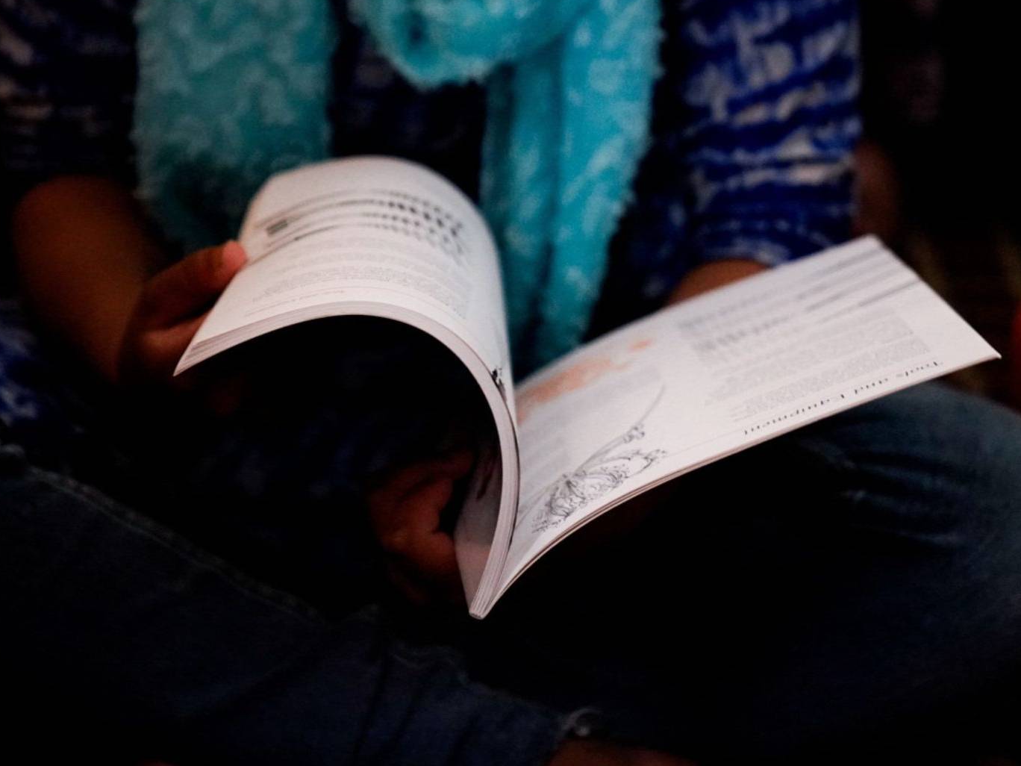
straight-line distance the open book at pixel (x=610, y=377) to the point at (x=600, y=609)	5.9 inches
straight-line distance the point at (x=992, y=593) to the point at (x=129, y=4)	22.9 inches
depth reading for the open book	37.2 inches
